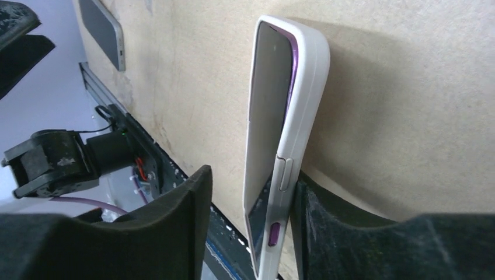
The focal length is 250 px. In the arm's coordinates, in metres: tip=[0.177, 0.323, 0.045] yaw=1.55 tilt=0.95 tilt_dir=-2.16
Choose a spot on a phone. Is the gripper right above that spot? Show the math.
Phone: pixel (104, 27)
Going straight down, the gripper lands at: (271, 160)
Offset right in the picture ≈ -0.331 m
Offset up in the picture ≈ 0.073 m
Picture right, in the arm's axes = (cos(yaw), sin(yaw)) = (cos(1.55), sin(1.55)) = (0.021, 1.000)
Picture up, in the arm's axes = (-sin(yaw), cos(yaw)) = (-1.000, 0.021)
Move = offset right × picture right + offset up × picture up = -0.331 × (0.021, 1.000) + 0.073 × (-1.000, 0.021) = (-0.080, -0.329) m
Target = tip + move = (0.177, 0.323) + (-0.080, -0.329) = (0.097, -0.006) m
Distance to move = √((-0.080)² + (-0.329)²) = 0.339 m
Lined up (within 0.02 m)? 0.339 ≥ 0.02, so no
